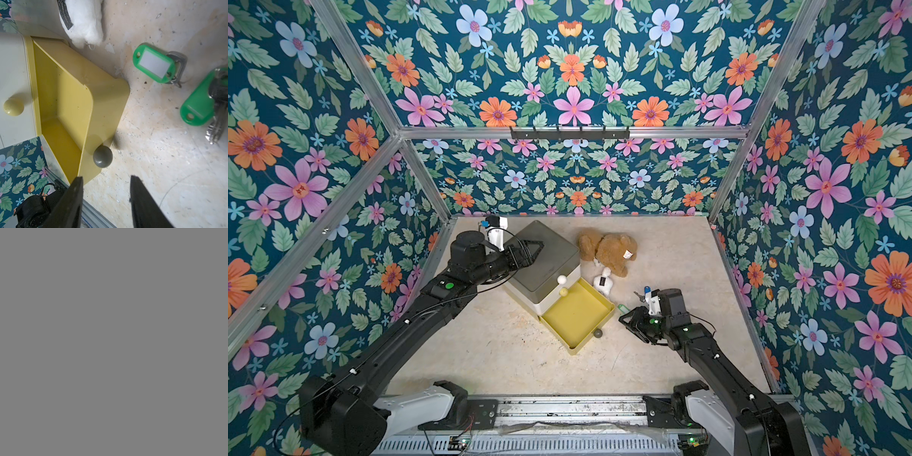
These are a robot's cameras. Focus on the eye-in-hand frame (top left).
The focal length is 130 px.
**Question:** The drawer located at (68, 102): how far in front of the fingers, along the direction the hand points in centimetres? Answer in a sentence.
**Answer:** It's 19.9 cm.

**Question:** How much lateral travel brings the tool tip in line with the drawer located at (68, 102) in centimetres? Tell me briefly.
**Answer:** 7.7 cm left, more or less.

